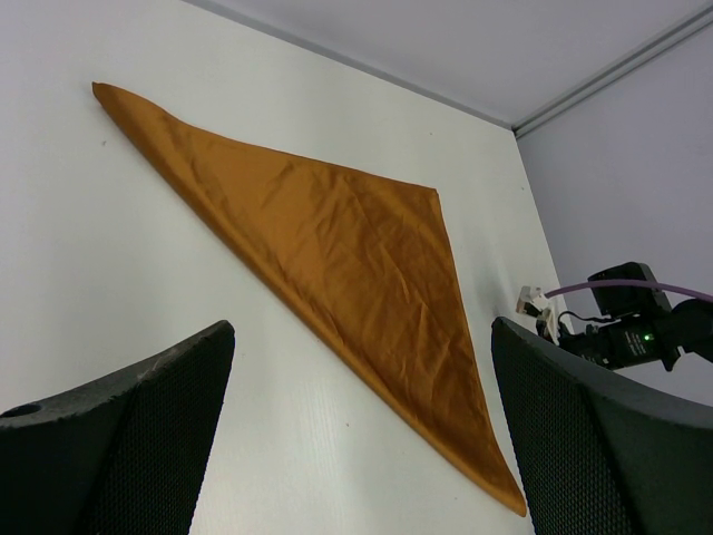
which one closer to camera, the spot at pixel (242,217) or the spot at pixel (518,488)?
It looks like the spot at pixel (242,217) is nearer.
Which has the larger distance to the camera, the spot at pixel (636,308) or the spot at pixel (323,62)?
The spot at pixel (323,62) is further.
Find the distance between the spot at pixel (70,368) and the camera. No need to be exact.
Roughly 326 mm.
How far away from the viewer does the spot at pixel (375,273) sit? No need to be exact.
That's 553 mm.
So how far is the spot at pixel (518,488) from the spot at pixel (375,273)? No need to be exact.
roughly 342 mm
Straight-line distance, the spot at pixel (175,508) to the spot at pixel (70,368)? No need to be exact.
About 282 mm.
